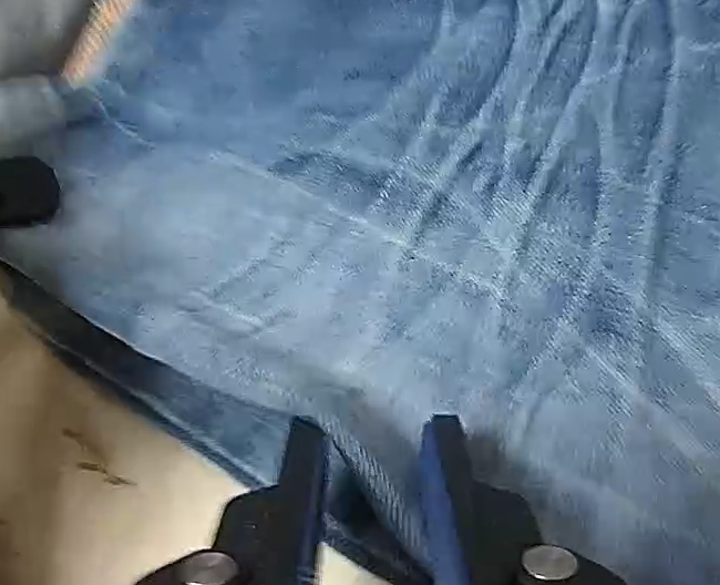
What's the distance between the spot at <697, 486> and the jeans located at <628, 209>, in m? A rough figure will do. Reply in plain English. About 0.07 m.
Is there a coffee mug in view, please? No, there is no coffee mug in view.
Depth estimate for the jeans located at <628, 209>, please. (in m) A rough figure will do. Reply in plain English. About 0.15 m from the camera.
Please report the distance between the lens and the spot at <482, 152>. (in m) A rough figure will do. Reply in plain English. It's roughly 0.18 m from the lens.
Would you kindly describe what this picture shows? A gripper with two dark jaws is at the edge of a piece of wrinkled, faded blue denim lying on a light tan surface with some dark brown marks.
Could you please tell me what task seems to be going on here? Handling or folding a garment
